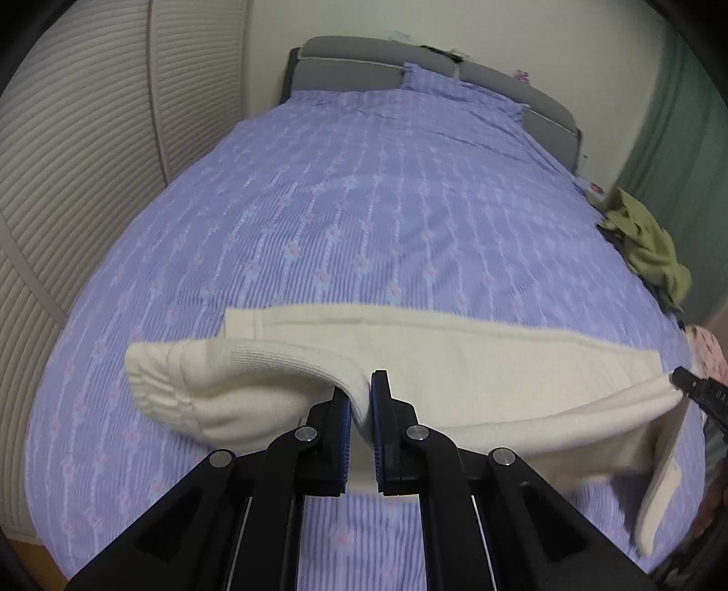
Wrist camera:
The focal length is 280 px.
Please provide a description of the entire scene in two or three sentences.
A bed with a purple patterned cover and a grey headboard stands in a room, with a louvred panel on the left and a green curtain on the right. A cream-coloured piece of fabric lies across the bed, and black gripper fingers are positioned at it in the foreground. A second black device touches the fabric at the right, and a crumpled green cloth rests on the right edge of the bed.
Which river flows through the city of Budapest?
The Danube flows through Budapest.
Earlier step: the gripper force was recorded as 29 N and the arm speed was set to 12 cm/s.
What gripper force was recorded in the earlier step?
The recorded gripper force was 29 N.
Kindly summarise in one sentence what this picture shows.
The picture shows black grippers handling a cream-coloured piece of fabric on a bed with purple patterned bedding.
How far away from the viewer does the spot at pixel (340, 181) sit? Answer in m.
0.524 m
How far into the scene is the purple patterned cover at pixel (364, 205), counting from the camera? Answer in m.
0.478 m
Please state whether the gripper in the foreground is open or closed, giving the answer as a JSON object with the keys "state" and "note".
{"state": "closed", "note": "nearly closed, with fabric between the fingers"}
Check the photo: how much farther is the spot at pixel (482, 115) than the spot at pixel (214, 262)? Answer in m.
0.568 m
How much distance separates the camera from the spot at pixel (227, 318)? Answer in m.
0.304 m
